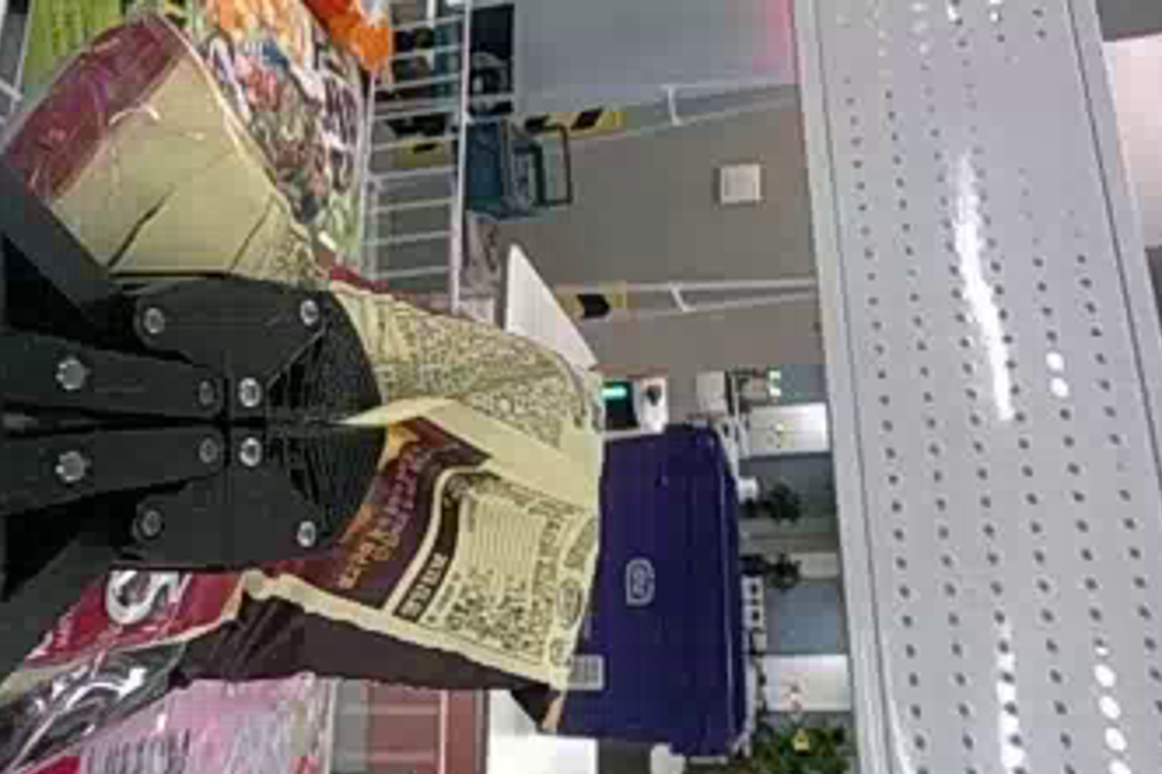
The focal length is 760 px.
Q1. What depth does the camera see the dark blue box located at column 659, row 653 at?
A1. 124.3 cm

